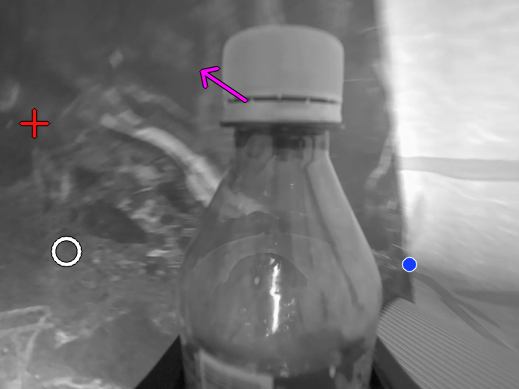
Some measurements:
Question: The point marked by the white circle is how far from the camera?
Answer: 100 mm

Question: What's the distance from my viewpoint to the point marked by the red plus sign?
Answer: 89 mm

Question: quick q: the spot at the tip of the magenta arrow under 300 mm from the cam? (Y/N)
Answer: Y

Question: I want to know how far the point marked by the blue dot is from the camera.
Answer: 296 mm

